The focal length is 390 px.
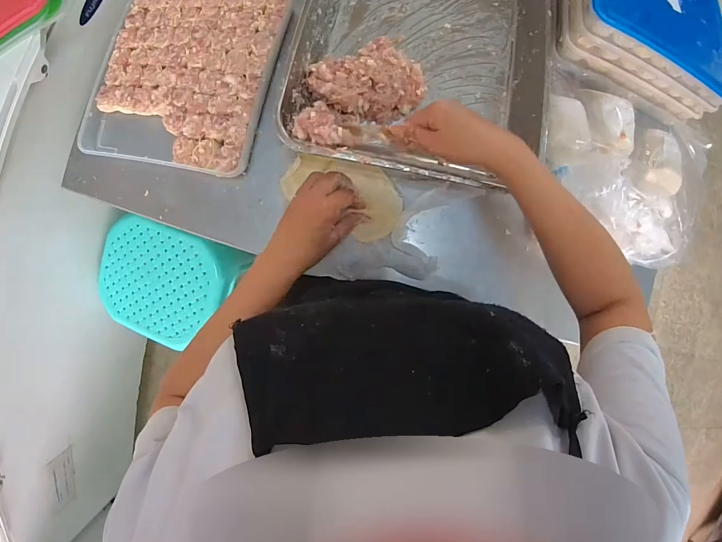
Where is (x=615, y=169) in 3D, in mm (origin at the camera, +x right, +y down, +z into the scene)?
(309, -118, 380)

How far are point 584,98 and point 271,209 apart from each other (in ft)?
1.546

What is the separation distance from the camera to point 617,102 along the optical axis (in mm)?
416

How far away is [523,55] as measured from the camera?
451 millimetres

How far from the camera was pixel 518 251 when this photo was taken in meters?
0.507

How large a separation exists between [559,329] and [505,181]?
0.289m

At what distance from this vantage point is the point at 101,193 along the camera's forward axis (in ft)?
1.643

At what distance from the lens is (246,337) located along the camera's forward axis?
27.2 cm

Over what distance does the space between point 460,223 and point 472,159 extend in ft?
0.480

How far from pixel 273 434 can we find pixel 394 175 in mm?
372

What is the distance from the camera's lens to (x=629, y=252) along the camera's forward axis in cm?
43.9

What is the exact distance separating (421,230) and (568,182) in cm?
20.4

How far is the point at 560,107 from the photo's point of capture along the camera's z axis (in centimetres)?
41.0

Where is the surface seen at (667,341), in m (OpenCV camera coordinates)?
(1.380, 0.348, 1.309)

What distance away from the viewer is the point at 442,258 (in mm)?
511

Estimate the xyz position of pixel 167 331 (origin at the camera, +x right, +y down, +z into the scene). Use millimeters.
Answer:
(-421, 139, 761)

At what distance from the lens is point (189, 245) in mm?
747

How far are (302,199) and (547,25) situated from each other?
0.412 meters
